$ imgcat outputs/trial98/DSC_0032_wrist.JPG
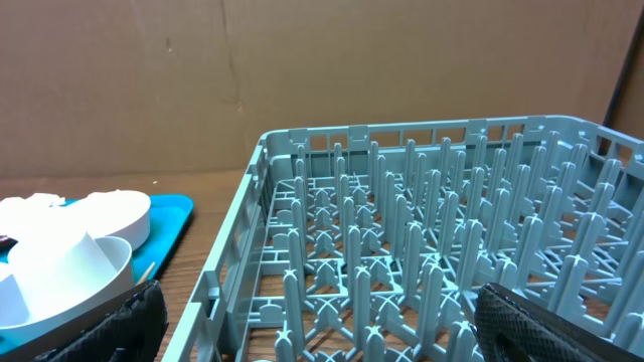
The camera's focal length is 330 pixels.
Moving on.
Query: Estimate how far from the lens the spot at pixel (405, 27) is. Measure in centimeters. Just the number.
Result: 53.7
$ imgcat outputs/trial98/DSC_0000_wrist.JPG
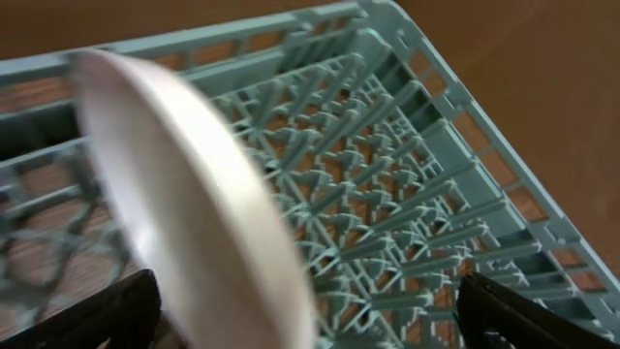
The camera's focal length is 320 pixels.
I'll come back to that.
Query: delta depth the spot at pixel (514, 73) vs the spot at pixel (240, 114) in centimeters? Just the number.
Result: 13.3
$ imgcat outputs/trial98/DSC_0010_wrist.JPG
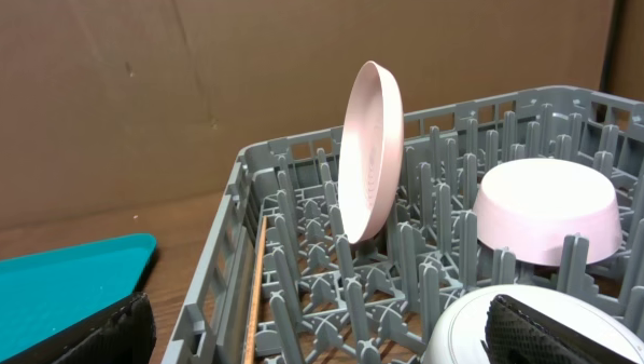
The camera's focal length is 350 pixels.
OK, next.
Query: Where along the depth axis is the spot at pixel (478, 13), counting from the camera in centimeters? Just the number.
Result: 56.2
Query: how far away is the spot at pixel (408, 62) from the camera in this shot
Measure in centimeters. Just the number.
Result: 58.1
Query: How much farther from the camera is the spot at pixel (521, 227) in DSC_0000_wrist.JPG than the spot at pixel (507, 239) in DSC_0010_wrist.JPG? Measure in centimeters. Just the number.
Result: 9.0
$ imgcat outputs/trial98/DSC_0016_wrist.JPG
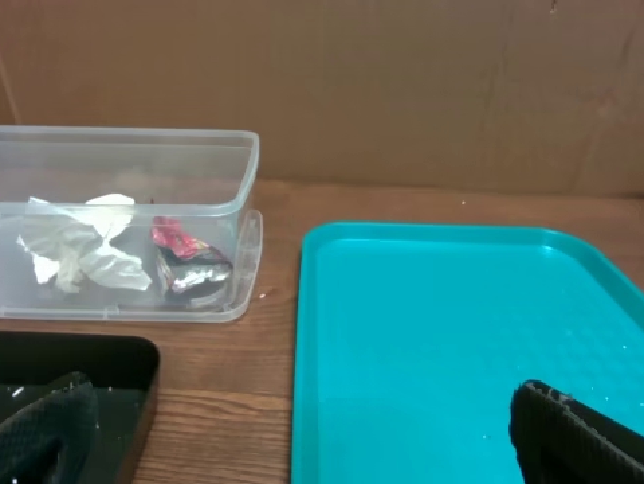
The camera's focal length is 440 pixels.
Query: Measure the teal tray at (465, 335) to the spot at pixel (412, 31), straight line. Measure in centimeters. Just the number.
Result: 35.4
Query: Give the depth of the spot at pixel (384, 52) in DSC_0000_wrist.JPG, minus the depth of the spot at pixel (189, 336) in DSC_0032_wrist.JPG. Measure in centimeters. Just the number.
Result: 22.7
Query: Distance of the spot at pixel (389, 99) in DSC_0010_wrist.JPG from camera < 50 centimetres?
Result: yes
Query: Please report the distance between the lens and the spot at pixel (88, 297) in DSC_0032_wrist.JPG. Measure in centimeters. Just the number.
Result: 27.6
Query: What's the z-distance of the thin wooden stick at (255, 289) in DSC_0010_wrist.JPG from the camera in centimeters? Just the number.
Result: 34.7
